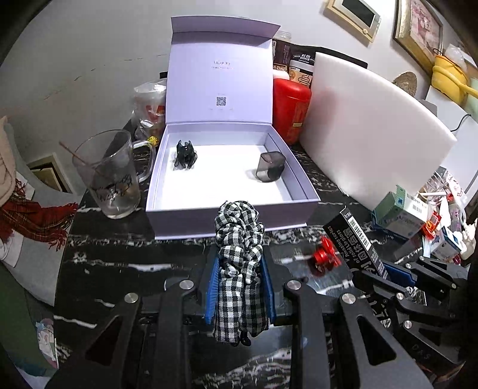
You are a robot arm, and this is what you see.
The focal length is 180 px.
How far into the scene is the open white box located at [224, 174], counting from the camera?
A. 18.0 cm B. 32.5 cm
B. 32.5 cm
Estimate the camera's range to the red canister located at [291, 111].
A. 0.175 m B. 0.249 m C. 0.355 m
C. 0.355 m
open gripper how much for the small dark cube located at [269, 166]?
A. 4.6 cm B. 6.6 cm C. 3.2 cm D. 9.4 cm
A. 4.6 cm
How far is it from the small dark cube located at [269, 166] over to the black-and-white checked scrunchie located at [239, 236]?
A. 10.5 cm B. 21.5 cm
B. 21.5 cm
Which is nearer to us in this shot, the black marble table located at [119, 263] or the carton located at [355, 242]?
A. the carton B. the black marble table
A. the carton
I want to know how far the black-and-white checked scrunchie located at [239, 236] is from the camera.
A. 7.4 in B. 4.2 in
B. 4.2 in
